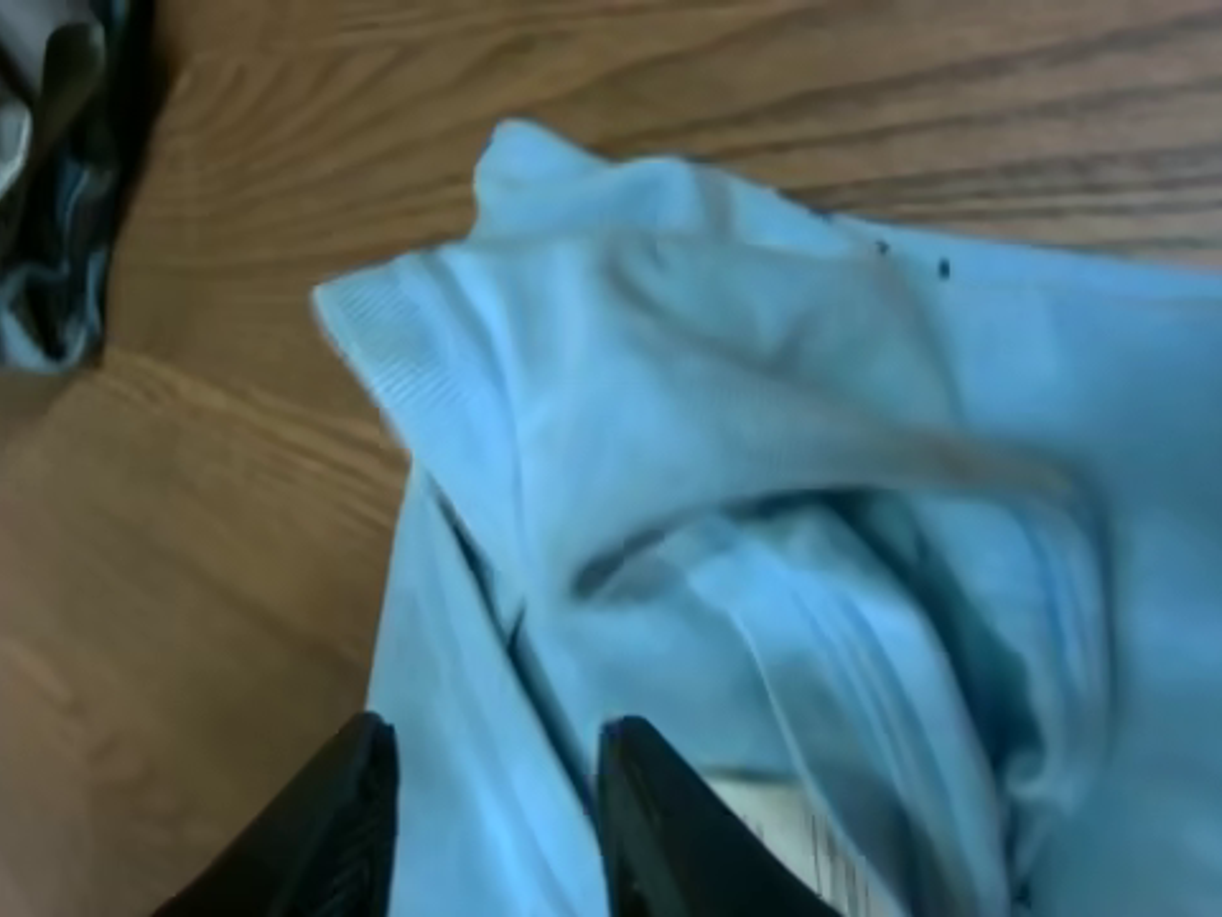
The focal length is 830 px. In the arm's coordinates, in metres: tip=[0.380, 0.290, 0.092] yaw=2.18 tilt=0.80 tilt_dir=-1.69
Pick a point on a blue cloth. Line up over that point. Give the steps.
Blue cloth: pixel (861, 510)
Spot straight below the gripper: (722, 672)
Offset right in the image ~ 0.021 m
Offset up in the image ~ 0.029 m
Image right, in the arm's axes = (cos(yaw), sin(yaw)) = (cos(2.18), sin(2.18)) = (-0.572, 0.820)
Image up, in the arm's axes = (-sin(yaw), cos(yaw)) = (-0.820, -0.572)
Move = offset right * image right + offset up * image up = 0.021 * (-0.572, 0.820) + 0.029 * (-0.820, -0.572) = (-0.036, 0.001) m
Goal = tip + move = (0.380, 0.290) + (-0.036, 0.001) = (0.344, 0.291) m
Length of the move = sqrt((-0.036)**2 + 0.001**2) = 0.036 m
Lined up already (within 0.02 m)? 0.036 >= 0.02, so no
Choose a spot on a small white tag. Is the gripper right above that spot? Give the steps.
Small white tag: pixel (775, 811)
Spot straight below the gripper: (722, 672)
Offset right in the image ~ 0.011 m
Offset up in the image ~ -0.021 m
Image right, in the arm's axes = (cos(yaw), sin(yaw)) = (cos(2.18), sin(2.18)) = (-0.572, 0.820)
Image up, in the arm's axes = (-sin(yaw), cos(yaw)) = (-0.820, -0.572)
Move = offset right * image right + offset up * image up = 0.011 * (-0.572, 0.820) + (-0.021) * (-0.820, -0.572) = (0.011, 0.021) m
Goal = tip + move = (0.380, 0.290) + (0.011, 0.021) = (0.391, 0.311) m
Length of the move = sqrt(0.011**2 + 0.021**2) = 0.024 m
Lined up (within 0.02 m)? 0.024 >= 0.02, so no
